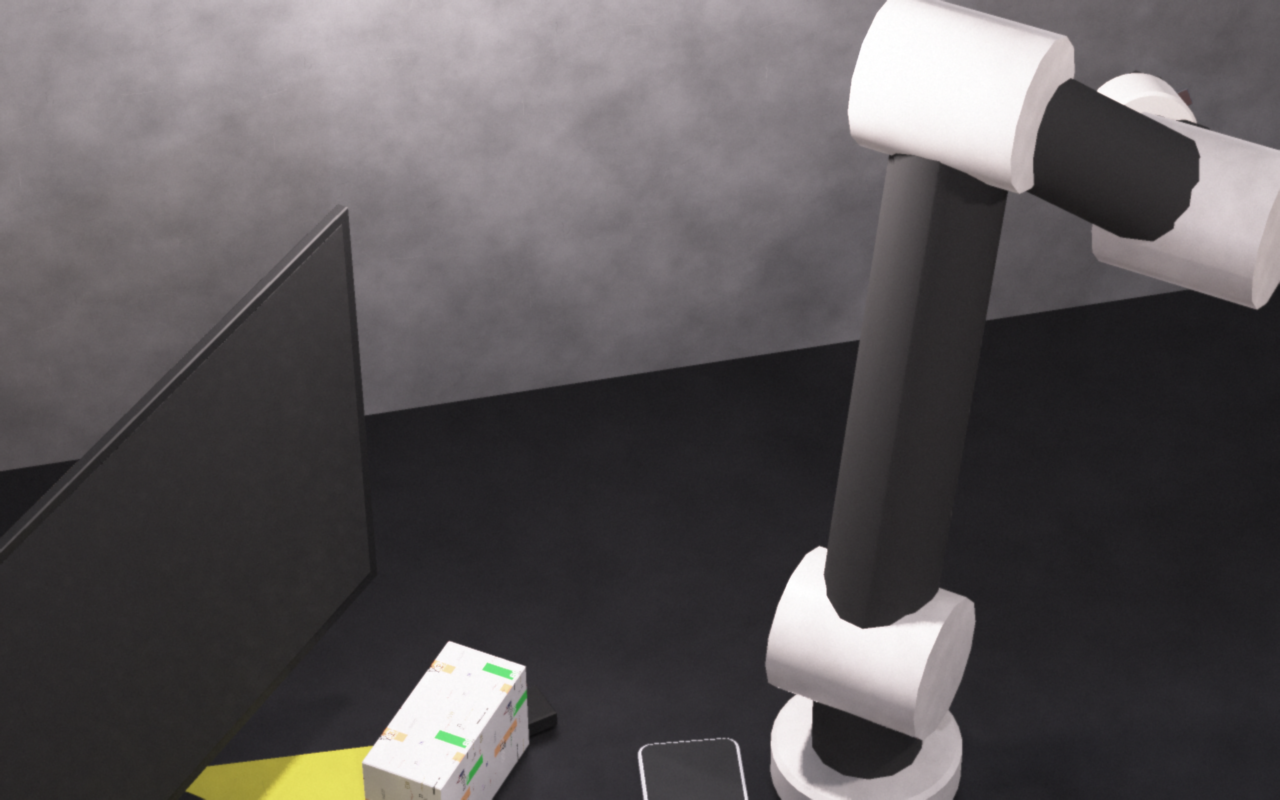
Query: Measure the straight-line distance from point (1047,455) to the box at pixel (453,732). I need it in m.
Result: Roughly 0.60 meters.
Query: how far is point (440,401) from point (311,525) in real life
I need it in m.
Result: Roughly 0.45 meters.
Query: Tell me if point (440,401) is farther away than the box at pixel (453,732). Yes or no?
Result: Yes.
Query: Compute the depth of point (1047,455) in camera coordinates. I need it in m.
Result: Roughly 2.88 meters.
